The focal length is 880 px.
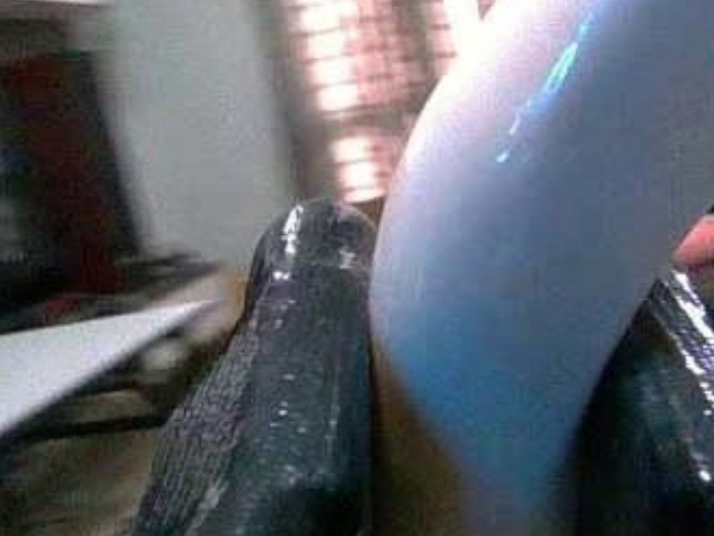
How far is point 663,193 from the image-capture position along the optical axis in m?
0.061

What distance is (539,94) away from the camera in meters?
0.062

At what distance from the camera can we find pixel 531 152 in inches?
2.46

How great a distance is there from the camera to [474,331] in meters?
0.065

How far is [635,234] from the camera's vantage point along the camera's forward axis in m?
0.062

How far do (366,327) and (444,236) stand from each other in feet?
0.042

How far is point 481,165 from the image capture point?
0.209 ft

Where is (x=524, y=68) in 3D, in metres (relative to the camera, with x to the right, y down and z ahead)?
(0.012, -0.015, 0.063)

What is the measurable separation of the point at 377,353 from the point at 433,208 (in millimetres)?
14

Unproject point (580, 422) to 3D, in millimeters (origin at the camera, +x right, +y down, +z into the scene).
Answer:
(17, 12, 68)

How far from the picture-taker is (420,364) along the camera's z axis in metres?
0.068

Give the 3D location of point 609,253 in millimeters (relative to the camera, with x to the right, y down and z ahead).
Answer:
(18, -1, 62)

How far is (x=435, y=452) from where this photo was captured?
71 mm

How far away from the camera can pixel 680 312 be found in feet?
0.218
